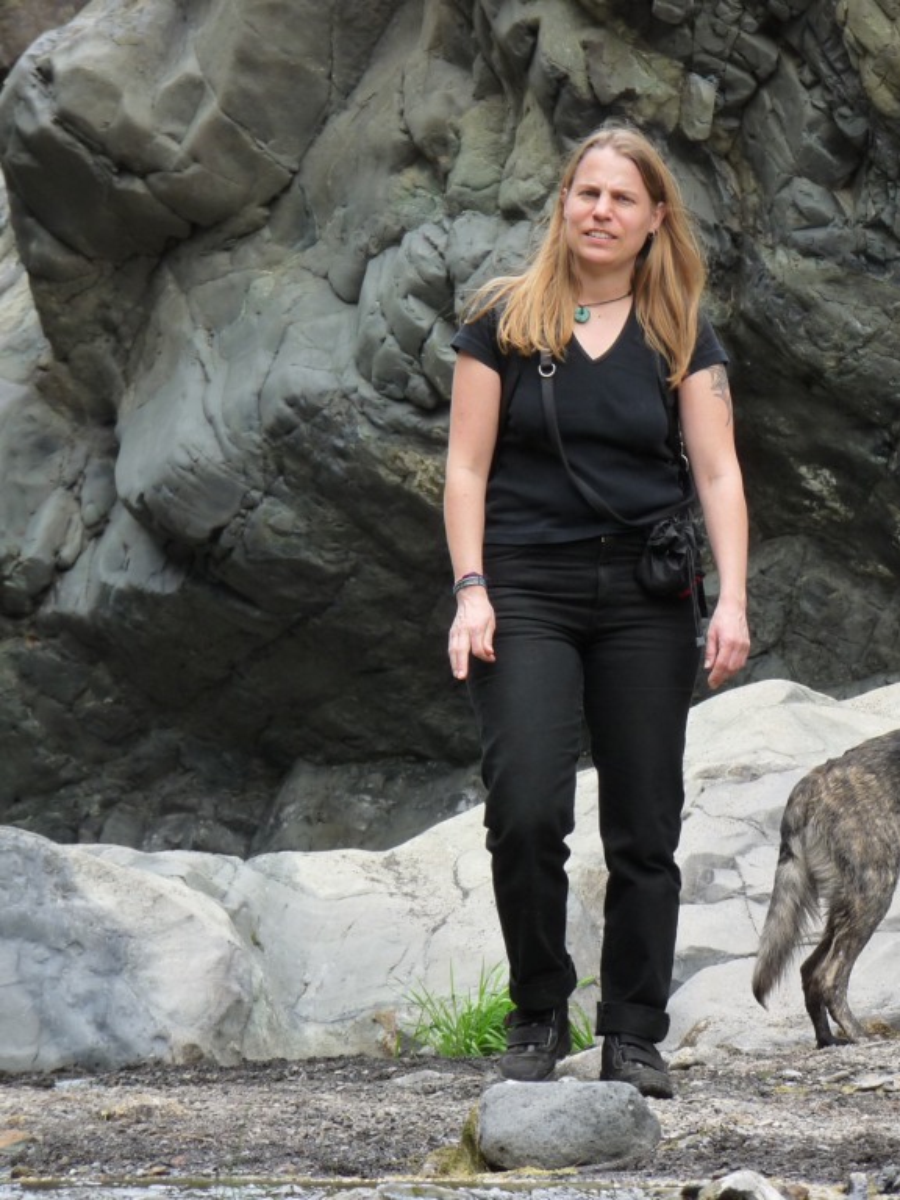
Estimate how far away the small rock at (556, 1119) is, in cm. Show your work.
Opposite edges: (473, 1129), (658, 1119)
Real size ≈ 30.2 cm
Size in the image = √((658 - 473)² + (1129 - 1119)²) = 185 px
Focal length ≈ 8810 px
Distance = focal length × real size / size in the image = 8810 × 30.2 / 185 = 1438.2 cm
